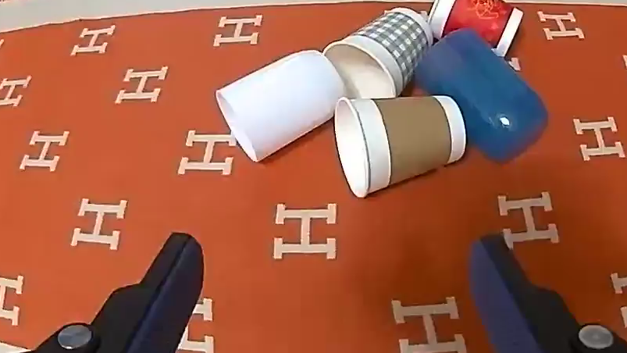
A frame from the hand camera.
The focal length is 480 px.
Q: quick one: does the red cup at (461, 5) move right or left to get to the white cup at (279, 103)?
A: Left.
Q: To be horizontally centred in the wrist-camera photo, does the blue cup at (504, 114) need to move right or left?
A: Left.
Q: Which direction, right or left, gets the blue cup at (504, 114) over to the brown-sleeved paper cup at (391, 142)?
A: Left.
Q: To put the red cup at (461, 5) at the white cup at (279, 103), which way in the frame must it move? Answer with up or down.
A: Down.
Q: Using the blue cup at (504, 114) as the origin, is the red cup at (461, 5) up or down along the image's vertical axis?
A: Up.
